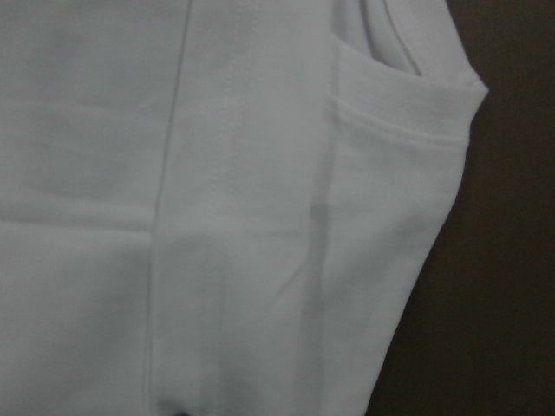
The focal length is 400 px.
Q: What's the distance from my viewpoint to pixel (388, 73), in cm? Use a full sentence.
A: The range from the camera to pixel (388, 73) is 15.6 cm.
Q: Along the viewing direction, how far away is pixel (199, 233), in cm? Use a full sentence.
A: Pixel (199, 233) lies at roughly 14.3 cm from the camera.
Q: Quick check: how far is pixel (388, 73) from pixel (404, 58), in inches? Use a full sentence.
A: The direct distance between pixel (388, 73) and pixel (404, 58) works out to 0.4 in.
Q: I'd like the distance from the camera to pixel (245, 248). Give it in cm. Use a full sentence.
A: Pixel (245, 248) sits 14.5 cm from the camera.
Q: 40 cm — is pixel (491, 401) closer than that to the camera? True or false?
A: True
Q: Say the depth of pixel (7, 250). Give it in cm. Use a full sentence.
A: Seen from the camera, pixel (7, 250) lies at a depth of 13.3 cm.
